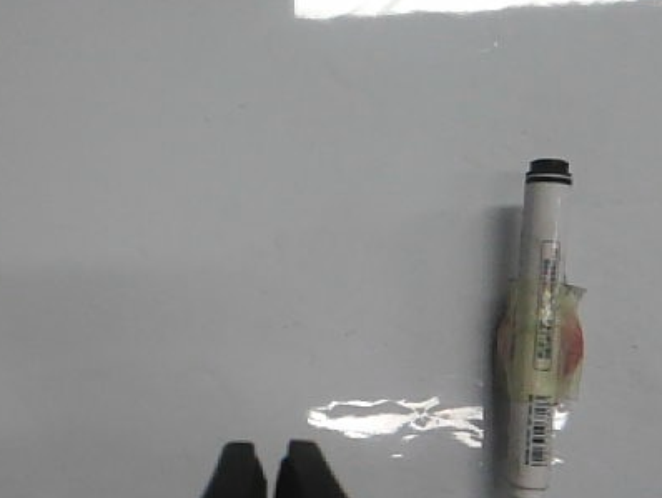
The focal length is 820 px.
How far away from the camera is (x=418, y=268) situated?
313mm

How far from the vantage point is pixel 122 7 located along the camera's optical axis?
31.6 cm

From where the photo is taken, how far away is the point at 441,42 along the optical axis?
1.065 feet

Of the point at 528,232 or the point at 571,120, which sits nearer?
the point at 528,232

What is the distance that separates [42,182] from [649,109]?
23.3 cm

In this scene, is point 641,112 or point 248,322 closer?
point 248,322

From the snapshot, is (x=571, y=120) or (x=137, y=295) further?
(x=571, y=120)

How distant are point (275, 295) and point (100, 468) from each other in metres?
0.090

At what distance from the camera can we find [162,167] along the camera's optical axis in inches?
12.18

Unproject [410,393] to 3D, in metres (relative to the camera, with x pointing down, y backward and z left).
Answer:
(0.054, -0.306, -0.029)

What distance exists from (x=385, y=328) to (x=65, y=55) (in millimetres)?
161

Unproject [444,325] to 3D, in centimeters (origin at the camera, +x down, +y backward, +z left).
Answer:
(2.9, -31.1, -4.2)

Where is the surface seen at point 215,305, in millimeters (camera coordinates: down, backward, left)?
(21, -304, 43)

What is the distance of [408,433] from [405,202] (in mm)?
87

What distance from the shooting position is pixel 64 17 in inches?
12.34

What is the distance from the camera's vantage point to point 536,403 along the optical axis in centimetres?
28.7

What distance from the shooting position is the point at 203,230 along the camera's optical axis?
308 millimetres

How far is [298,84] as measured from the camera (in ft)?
1.043

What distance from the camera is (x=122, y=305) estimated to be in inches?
11.86

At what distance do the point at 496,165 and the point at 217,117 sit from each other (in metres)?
0.108
